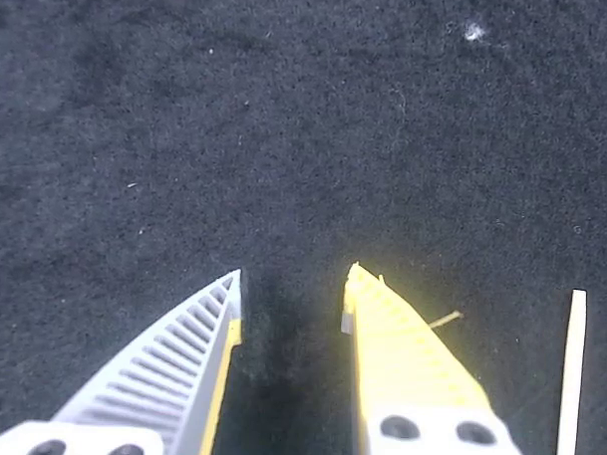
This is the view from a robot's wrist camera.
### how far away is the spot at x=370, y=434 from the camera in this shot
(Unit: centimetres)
7.5 centimetres

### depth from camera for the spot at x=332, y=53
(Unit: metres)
0.157 metres

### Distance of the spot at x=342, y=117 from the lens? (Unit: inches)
6.2 inches

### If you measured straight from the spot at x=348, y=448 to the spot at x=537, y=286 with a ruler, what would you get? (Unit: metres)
0.095 metres

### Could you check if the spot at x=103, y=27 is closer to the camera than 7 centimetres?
No

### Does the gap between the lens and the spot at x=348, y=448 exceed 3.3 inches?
Yes

